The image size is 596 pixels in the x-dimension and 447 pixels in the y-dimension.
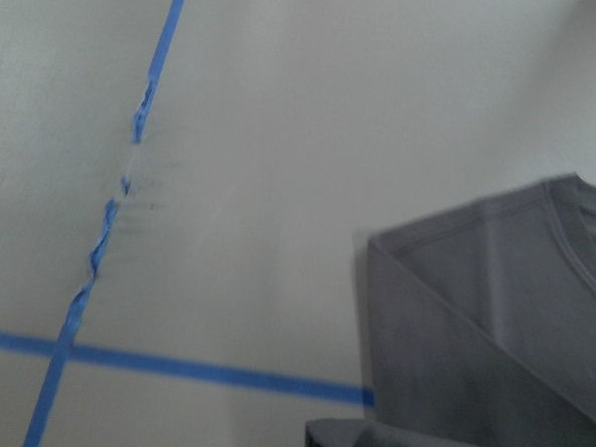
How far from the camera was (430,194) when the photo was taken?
0.320m

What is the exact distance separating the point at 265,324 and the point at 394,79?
0.210m

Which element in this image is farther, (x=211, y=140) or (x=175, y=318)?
(x=211, y=140)

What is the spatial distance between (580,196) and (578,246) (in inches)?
1.51

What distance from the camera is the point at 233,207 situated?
0.318 metres

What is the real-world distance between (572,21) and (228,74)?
0.285 metres

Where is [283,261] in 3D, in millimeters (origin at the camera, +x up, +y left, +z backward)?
(-25, 9, -302)

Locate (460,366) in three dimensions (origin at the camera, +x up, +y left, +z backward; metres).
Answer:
(-0.084, -0.096, -0.272)

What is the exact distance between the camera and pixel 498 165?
329mm

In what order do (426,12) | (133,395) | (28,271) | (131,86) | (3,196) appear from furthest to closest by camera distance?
1. (426,12)
2. (131,86)
3. (3,196)
4. (28,271)
5. (133,395)

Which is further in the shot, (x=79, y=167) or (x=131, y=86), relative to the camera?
(x=131, y=86)

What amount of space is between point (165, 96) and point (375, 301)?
0.711ft

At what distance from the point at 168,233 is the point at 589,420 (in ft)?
0.907

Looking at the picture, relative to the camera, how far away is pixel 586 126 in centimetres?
34.2

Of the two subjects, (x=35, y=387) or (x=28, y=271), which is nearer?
(x=35, y=387)

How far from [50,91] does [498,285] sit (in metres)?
0.348

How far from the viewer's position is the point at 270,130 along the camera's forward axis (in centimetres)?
34.3

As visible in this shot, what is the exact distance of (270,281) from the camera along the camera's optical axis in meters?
0.296

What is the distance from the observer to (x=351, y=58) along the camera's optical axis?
369 millimetres

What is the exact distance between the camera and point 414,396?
26.7 centimetres

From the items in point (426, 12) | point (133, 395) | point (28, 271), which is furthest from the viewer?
point (426, 12)

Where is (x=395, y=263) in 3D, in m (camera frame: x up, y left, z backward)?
(-0.026, -0.063, -0.299)

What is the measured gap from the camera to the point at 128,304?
0.291 metres
